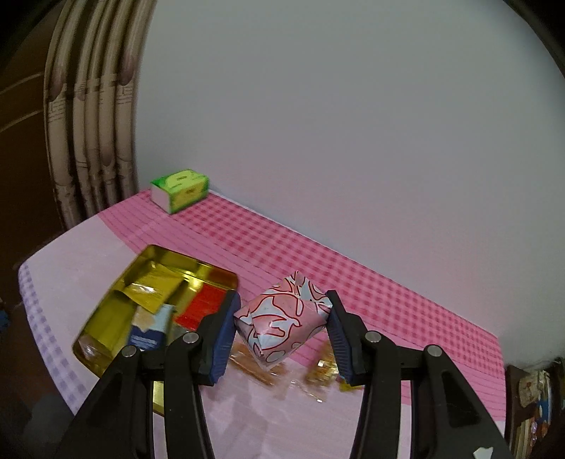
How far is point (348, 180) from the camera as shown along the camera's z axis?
0.434 metres

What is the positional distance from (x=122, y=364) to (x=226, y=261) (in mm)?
369

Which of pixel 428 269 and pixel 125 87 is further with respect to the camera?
pixel 125 87

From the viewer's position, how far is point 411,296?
1.485ft

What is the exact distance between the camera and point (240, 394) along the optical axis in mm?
233

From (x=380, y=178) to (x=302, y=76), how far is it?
269 millimetres

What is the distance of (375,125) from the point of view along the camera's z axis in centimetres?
35.2

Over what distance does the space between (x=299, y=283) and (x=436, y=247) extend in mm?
436

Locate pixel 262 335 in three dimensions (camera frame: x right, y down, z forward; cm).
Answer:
(-0.9, 4.5, 9.6)

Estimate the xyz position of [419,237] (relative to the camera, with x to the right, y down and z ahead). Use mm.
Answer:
(300, -6, 411)

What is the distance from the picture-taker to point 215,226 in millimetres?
494

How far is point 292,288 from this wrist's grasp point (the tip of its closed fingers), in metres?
0.017

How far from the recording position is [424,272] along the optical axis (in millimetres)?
436

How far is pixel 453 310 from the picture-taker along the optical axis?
432 mm

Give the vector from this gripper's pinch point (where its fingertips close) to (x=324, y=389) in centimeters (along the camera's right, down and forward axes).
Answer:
(6.0, 18.0, 13.0)

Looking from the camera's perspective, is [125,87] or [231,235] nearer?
[231,235]

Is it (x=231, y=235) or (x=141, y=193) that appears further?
(x=141, y=193)

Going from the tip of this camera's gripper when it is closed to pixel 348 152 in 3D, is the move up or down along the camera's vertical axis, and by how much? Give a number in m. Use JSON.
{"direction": "up", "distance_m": 0.214}

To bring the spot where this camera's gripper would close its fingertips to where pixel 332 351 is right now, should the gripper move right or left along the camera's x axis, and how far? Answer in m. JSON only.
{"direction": "right", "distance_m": 0.072}

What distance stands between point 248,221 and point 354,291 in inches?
11.84

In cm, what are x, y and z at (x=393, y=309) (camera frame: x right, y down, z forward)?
(23.8, 14.8, 40.9)

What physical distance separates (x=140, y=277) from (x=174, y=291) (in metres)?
0.067

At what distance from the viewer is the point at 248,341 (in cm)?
9.8

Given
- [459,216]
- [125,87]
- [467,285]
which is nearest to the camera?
[459,216]

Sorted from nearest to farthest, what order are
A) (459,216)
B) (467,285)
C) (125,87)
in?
(459,216) < (467,285) < (125,87)

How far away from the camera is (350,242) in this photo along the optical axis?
1.631ft

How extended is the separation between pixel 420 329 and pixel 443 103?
1.519 ft
